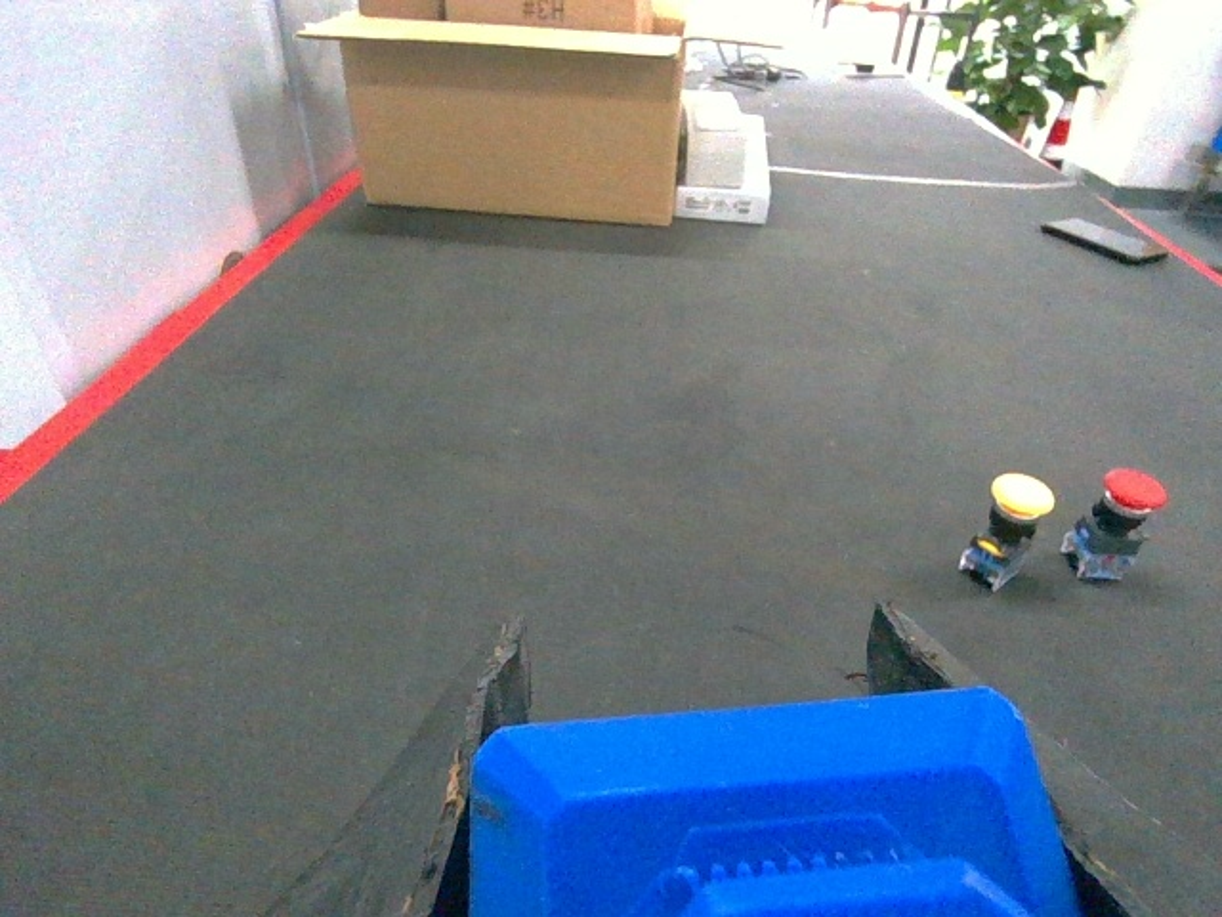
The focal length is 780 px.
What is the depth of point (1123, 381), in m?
0.824
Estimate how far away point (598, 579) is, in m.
0.543
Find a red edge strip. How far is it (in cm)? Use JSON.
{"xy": [48, 440], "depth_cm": 65.6}
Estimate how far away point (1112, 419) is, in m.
0.757
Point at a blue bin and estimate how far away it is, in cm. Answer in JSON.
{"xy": [902, 803], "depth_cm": 6.8}
